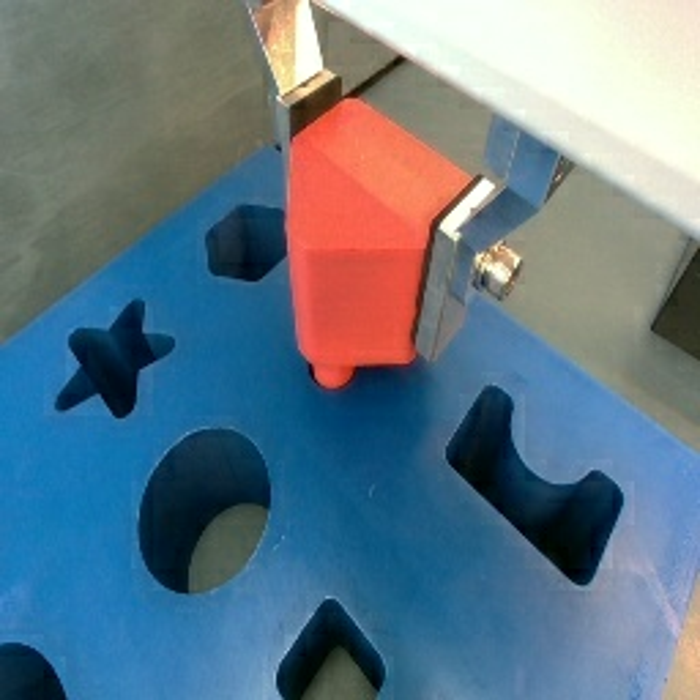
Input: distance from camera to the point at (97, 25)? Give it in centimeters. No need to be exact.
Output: 26 cm.
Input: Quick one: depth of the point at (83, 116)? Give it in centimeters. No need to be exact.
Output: 26 cm.
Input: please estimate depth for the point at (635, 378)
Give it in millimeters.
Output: 217 mm.
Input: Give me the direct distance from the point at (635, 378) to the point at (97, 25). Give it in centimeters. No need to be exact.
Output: 35 cm.
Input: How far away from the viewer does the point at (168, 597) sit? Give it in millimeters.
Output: 127 mm.
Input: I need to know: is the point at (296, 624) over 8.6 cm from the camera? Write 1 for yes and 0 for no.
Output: 1
